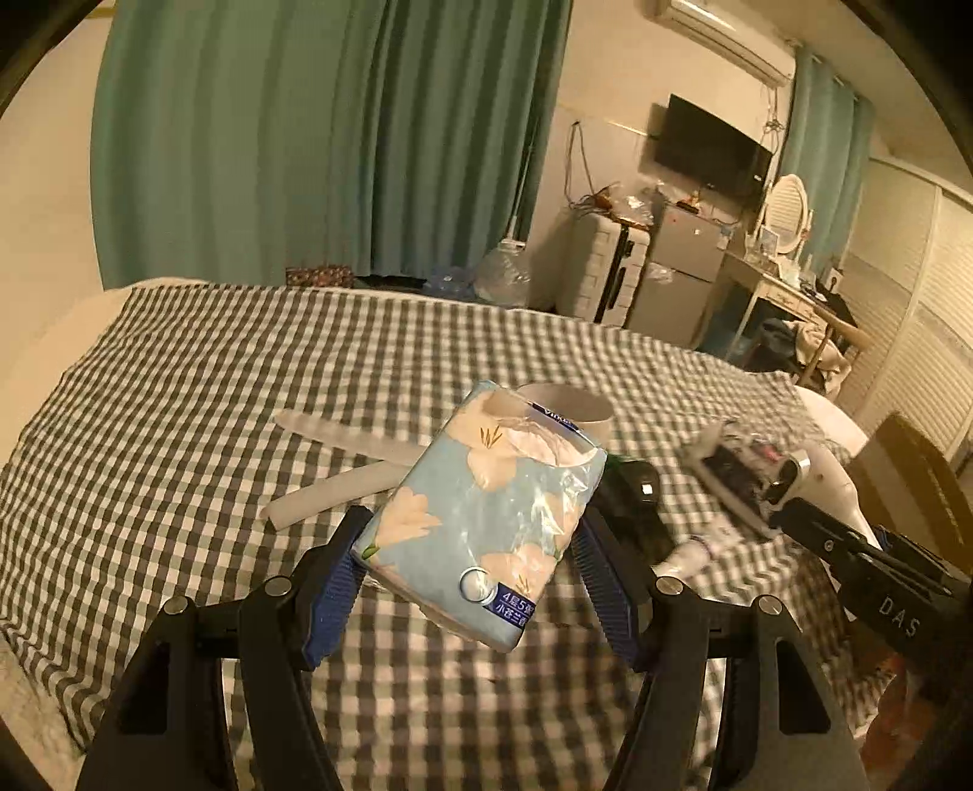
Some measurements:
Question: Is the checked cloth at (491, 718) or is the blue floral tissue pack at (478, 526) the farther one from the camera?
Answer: the checked cloth

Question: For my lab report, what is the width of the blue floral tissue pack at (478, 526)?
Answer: roughly 4.8 centimeters

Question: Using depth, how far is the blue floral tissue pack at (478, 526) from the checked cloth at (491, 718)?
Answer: roughly 14.2 centimeters

